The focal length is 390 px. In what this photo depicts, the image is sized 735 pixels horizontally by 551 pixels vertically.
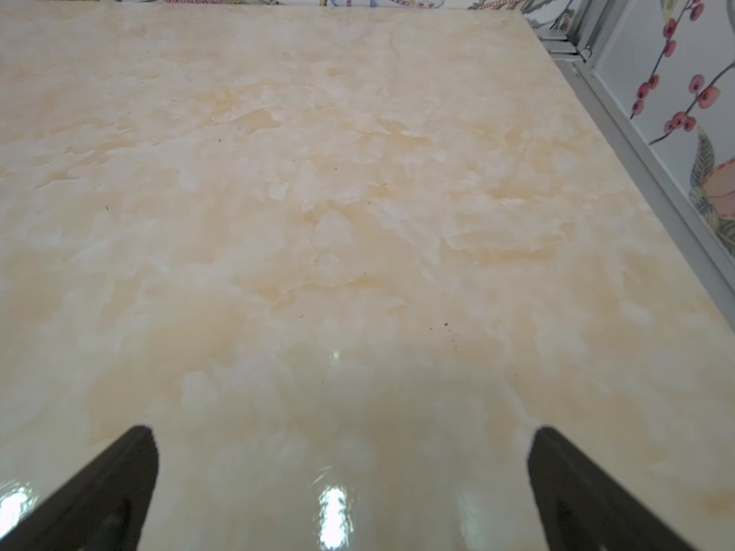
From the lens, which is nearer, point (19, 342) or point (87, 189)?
point (19, 342)

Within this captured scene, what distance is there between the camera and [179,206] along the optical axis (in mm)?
254

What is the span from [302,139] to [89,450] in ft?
0.748

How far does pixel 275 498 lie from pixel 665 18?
517 mm

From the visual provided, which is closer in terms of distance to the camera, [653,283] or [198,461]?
[198,461]

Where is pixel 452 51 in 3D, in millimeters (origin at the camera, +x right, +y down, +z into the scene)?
(88, -222, 395)

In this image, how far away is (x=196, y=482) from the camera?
6.82 inches

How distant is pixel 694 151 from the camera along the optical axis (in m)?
0.362

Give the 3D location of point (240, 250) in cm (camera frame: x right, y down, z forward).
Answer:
(-8.0, -1.5, 23.9)

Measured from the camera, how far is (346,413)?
194 millimetres

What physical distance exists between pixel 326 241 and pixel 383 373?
0.285 feet

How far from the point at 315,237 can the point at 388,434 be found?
4.63 inches

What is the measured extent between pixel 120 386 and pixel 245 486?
3.09 inches

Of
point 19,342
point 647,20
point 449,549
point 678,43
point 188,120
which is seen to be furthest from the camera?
point 647,20

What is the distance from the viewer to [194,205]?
0.839 feet

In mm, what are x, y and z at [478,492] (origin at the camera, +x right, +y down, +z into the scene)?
(47, 87, 182)

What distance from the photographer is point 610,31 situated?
450 millimetres

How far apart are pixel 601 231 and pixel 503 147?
93 millimetres

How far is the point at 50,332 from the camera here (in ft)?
0.659

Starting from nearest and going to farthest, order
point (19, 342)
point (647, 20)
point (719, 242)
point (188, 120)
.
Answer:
1. point (19, 342)
2. point (188, 120)
3. point (719, 242)
4. point (647, 20)

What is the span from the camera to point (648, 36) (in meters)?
0.406

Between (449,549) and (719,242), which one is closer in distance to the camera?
(449,549)

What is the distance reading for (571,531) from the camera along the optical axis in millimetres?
91
